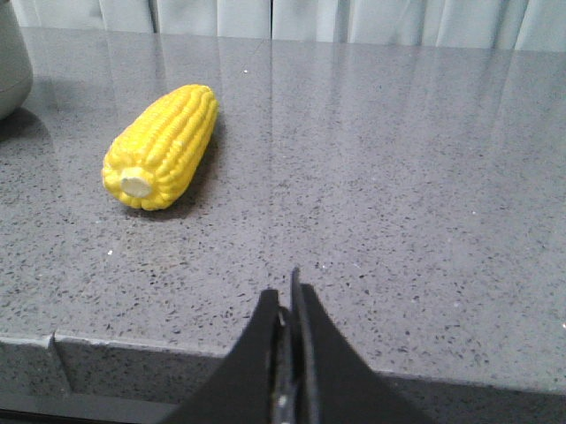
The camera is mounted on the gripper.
closer one? point x=42, y=160 / point x=393, y=289
Answer: Point x=393, y=289.
What depth does the camera see the corn at x=164, y=146 at?
Answer: 25.5 centimetres.
Can you tell how far point x=222, y=170 is from the camera?
Answer: 32.3 centimetres.
I'd like the distance from the camera to point x=165, y=238.
Answer: 24.9 centimetres.
